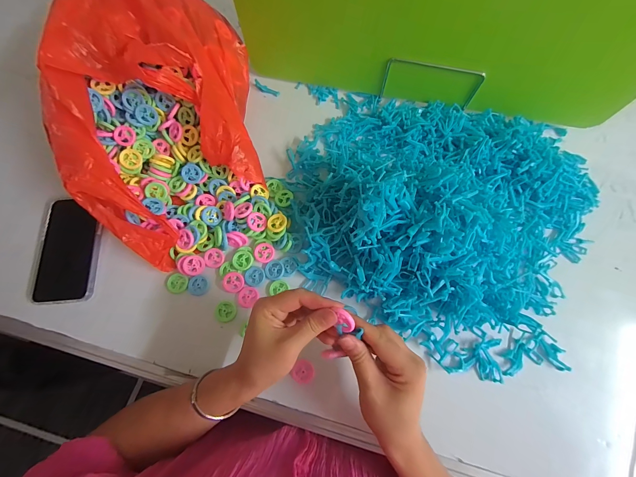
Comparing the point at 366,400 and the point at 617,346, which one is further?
the point at 617,346

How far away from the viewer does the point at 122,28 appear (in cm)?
37.7

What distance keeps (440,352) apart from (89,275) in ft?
1.663

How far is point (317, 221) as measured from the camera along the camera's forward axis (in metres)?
0.393

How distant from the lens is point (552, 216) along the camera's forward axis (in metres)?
0.425

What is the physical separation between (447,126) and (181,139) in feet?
1.403

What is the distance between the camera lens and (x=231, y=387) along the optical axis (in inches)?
11.04

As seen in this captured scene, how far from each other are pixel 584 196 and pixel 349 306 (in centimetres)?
41.2

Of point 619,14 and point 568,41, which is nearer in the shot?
point 619,14

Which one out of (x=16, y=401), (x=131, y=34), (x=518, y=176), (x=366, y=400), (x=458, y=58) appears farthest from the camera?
(x=16, y=401)

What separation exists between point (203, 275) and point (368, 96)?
0.422 m

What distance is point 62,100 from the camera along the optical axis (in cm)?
32.0

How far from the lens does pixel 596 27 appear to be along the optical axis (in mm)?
405

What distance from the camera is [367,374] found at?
269mm

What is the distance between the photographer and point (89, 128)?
34.2 centimetres

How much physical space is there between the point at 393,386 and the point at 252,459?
6.29 inches

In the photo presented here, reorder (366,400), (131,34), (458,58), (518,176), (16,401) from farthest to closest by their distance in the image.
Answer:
(16,401) → (458,58) → (518,176) → (131,34) → (366,400)

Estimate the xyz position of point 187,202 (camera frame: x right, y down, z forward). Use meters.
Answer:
(-0.206, -0.057, 0.438)

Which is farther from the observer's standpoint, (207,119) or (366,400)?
(207,119)

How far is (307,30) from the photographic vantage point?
51.3cm

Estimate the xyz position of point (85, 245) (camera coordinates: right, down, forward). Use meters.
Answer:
(-0.351, 0.011, 0.419)

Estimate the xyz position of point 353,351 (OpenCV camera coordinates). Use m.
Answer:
(0.035, 0.111, 0.273)

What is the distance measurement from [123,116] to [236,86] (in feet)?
0.574
